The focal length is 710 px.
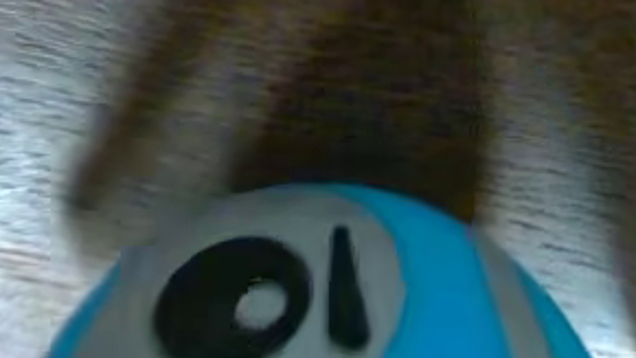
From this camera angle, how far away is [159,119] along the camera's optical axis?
0.093m

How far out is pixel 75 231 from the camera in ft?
0.349

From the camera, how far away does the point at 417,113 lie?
0.086 metres

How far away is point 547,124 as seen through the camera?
0.085 m

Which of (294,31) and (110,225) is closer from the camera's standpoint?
(294,31)

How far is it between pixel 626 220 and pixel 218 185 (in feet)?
0.175

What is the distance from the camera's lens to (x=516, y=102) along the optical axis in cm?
8.4

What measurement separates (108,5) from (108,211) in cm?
3.2

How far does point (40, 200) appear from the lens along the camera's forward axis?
0.341 ft

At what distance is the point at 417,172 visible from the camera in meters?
0.091

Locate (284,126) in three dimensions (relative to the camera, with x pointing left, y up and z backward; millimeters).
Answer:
(4, 7, -90)

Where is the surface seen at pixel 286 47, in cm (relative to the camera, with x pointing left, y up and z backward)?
(0.4, 1.6, -8.4)

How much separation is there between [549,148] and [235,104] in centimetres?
3.9

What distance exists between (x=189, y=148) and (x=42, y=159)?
0.072 ft

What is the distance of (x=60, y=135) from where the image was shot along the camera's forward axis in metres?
0.097

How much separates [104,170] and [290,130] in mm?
28

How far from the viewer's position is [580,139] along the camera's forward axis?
0.279 ft

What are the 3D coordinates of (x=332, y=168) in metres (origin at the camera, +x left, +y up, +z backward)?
(-0.002, 0.002, -0.093)
